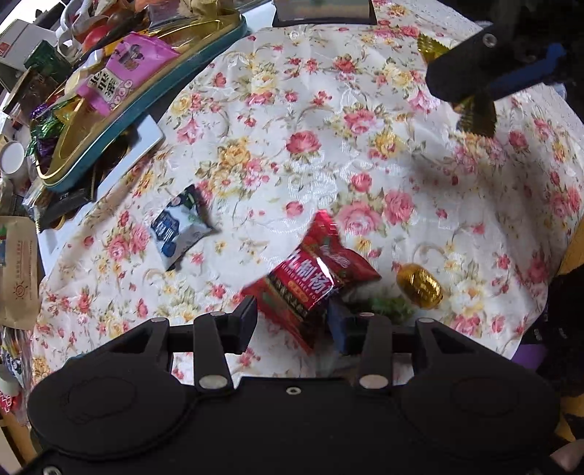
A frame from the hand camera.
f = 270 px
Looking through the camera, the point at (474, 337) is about 6.5in away.
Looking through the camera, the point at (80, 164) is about 8.1in away.
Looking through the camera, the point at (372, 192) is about 8.0in away.
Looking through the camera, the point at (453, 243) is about 7.2in away.
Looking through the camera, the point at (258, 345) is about 7.6in away.
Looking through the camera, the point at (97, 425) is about 1.4in away.
